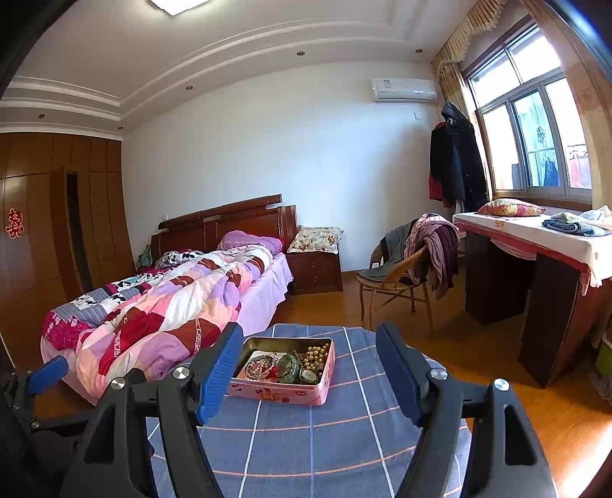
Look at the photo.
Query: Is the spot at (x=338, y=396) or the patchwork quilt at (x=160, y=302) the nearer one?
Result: The spot at (x=338, y=396)
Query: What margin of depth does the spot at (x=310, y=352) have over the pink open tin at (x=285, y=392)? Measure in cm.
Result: 10.5 centimetres
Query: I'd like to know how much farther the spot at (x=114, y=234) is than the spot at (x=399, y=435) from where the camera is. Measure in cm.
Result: 235.8 centimetres
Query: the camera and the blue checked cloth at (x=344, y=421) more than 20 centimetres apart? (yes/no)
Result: Yes
